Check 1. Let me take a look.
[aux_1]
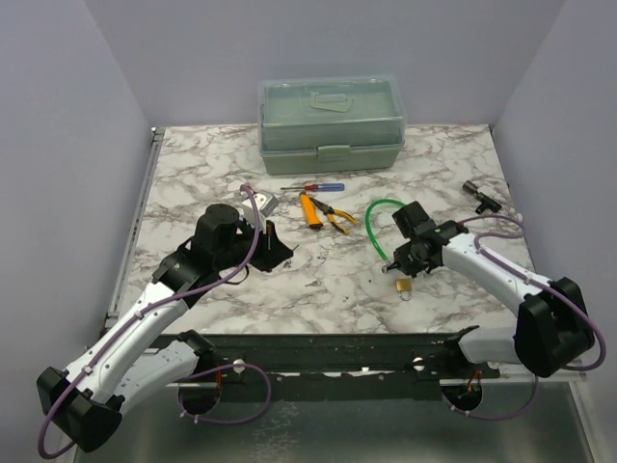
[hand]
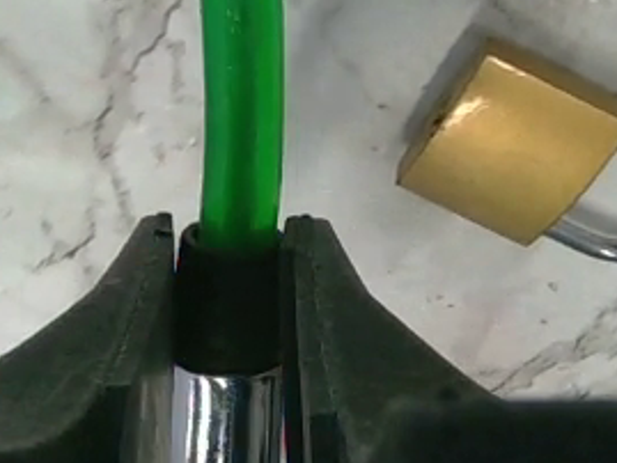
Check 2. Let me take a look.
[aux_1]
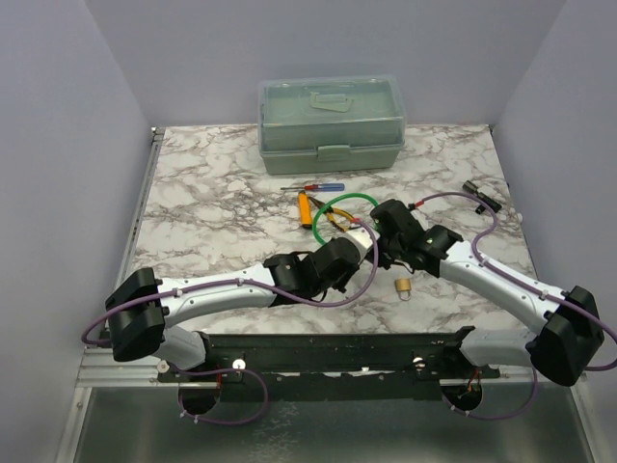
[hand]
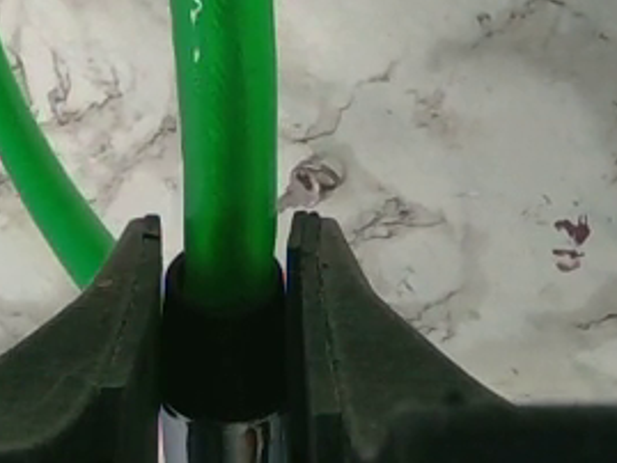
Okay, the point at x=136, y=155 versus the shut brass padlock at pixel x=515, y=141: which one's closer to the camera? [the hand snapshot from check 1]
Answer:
The shut brass padlock at pixel x=515, y=141 is closer.
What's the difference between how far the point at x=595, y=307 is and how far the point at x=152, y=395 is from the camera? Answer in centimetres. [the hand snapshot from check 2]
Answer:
Approximately 16.0 centimeters.
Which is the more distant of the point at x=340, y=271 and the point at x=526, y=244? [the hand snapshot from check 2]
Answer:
The point at x=526, y=244 lies farther out.
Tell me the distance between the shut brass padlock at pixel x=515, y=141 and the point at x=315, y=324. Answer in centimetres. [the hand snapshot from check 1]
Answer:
Straight line: 8.5 centimeters.
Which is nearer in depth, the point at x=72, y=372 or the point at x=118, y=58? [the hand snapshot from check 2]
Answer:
The point at x=72, y=372, it seems.
